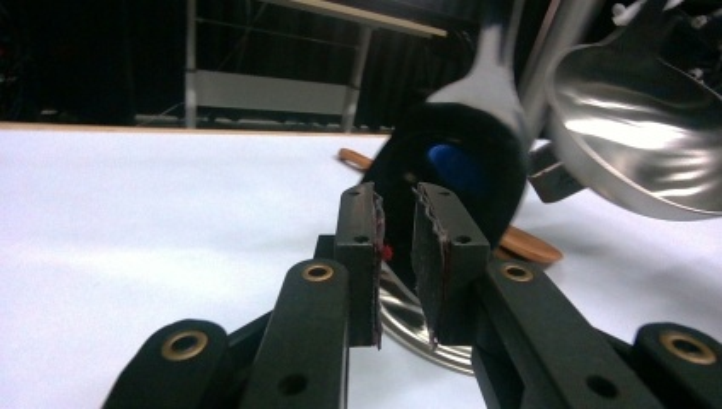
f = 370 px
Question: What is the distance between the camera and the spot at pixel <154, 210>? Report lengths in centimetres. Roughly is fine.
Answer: Depth: 24 cm.

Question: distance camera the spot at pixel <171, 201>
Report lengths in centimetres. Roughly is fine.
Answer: Its depth is about 25 cm.

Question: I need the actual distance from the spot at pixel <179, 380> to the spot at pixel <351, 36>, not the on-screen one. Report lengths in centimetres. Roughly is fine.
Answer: 176 cm or so.

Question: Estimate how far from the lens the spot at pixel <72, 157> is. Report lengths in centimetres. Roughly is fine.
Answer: 27 cm, roughly.

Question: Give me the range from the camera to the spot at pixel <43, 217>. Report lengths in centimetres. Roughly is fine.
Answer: The spot at pixel <43, 217> sits about 21 cm away.

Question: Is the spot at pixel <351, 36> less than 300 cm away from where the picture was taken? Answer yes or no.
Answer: Yes.

